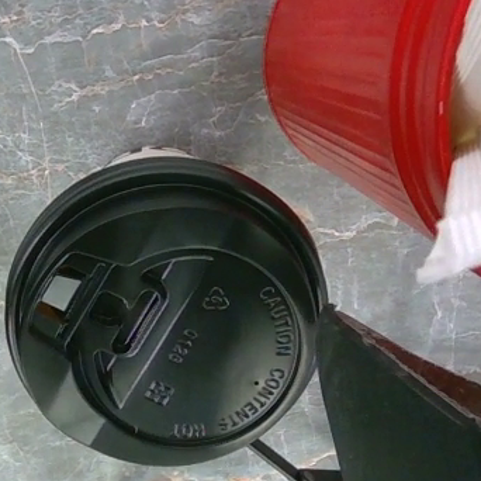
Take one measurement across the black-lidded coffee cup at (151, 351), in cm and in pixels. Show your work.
Actual size ≈ 8.6 cm
Edge pixels: (116, 458), (214, 164)
Apparent size = √((214 - 116)² + (458 - 164)²) = 310 px
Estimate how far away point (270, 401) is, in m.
0.17
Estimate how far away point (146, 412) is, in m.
0.17
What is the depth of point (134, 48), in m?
0.25
